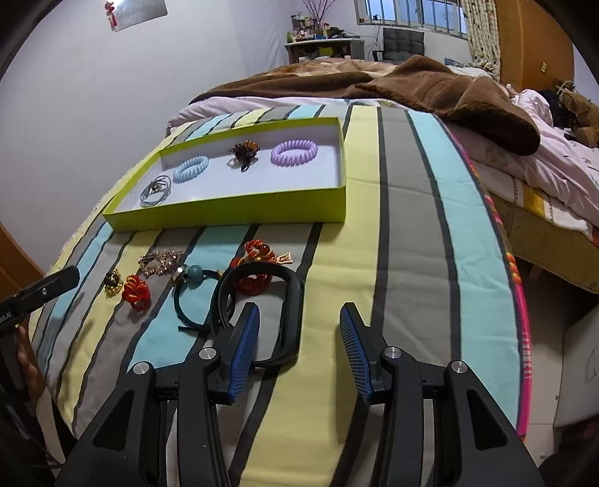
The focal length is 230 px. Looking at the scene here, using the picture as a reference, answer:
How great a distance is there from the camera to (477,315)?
4.27 inches

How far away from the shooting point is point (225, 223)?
193mm

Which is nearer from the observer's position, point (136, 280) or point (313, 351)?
point (313, 351)

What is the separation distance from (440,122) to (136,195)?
47.7 cm

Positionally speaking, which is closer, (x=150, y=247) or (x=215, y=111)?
(x=150, y=247)

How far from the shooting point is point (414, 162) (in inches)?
8.53

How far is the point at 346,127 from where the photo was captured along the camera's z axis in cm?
29.6

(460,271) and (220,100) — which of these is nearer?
(460,271)

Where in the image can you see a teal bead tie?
(195, 277)

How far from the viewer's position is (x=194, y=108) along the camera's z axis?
631mm

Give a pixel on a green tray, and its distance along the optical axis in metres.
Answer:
(243, 214), 0.180 metres

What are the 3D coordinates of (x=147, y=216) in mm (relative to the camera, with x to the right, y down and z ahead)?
(-150, -35, 194)

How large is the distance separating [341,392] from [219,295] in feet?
0.296

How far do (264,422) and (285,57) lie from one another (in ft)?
8.925

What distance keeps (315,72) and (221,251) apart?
3.077 feet

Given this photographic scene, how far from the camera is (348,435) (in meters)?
0.086

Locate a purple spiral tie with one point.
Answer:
(295, 151)

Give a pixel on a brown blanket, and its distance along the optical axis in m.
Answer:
(449, 97), 0.377 m

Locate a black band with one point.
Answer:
(296, 285)

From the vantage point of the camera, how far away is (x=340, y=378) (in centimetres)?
10.8

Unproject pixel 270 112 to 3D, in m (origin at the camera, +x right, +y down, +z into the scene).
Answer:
(-0.051, -0.257, 0.370)

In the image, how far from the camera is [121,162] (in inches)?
38.51
